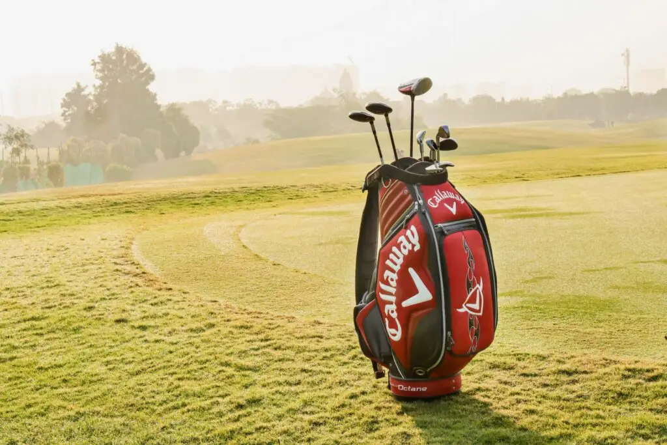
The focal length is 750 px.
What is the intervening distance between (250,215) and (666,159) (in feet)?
67.7

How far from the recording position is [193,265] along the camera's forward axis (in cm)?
947

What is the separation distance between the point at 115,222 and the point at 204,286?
1002 cm

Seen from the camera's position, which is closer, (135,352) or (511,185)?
(135,352)

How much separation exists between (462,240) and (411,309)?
1.42 ft

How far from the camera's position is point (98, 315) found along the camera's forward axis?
22.9ft

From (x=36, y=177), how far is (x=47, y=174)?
10428mm

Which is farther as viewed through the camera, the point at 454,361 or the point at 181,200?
the point at 181,200

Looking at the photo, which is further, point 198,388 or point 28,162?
point 28,162

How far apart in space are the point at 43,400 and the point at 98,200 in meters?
18.2

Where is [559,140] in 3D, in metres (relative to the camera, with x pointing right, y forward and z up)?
(22.94, 76.38, 8.34)

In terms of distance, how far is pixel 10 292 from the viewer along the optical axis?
8375 millimetres

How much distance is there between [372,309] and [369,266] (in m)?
0.36

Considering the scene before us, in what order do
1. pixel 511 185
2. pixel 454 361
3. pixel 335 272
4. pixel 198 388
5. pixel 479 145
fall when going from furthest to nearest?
pixel 479 145, pixel 511 185, pixel 335 272, pixel 198 388, pixel 454 361

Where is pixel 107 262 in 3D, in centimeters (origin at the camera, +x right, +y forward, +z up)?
(-299, 995, -53)

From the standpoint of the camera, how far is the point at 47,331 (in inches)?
259

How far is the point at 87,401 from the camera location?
4.69m

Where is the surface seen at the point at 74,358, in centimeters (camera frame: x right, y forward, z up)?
(-196, 570, -103)

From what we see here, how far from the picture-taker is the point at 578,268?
7789 mm

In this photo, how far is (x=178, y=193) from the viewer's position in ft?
79.4

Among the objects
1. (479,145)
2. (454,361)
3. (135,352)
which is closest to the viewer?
(454,361)

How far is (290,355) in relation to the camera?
5270 mm

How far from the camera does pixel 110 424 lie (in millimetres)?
4277
